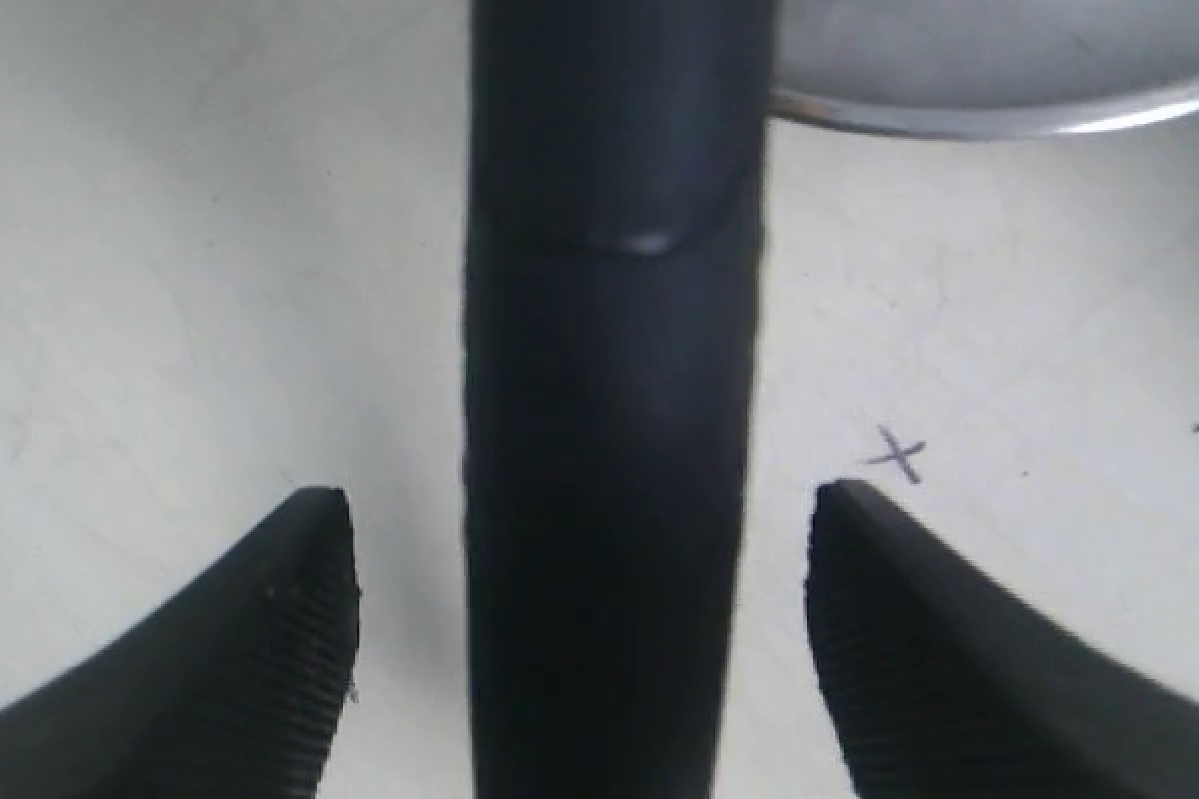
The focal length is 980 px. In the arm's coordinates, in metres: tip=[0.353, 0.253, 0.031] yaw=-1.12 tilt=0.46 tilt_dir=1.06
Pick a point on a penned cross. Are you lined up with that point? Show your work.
Penned cross: pixel (901, 455)
Going straight down, the gripper lands at: (647, 493)
Gap right in the image: about 0.039 m
Gap up in the image: about 0.009 m
Image right, in the arm's axes = (cos(yaw), sin(yaw)) = (cos(-1.12), sin(-1.12)) = (0.436, -0.900)
Image up, in the arm's axes = (-sin(yaw), cos(yaw)) = (0.900, 0.436)
Move = gap right * image right + gap up * image up = 0.039 * (0.436, -0.900) + 0.009 * (0.900, 0.436) = (0.025, -0.031) m
Goal = tip + move = (0.353, 0.253) + (0.025, -0.031) = (0.378, 0.222) m
Length of the move = sqrt(0.025^2 + (-0.031)^2) = 0.040 m
Lined up (within 0.02 m)? 0.040 >= 0.02, so no
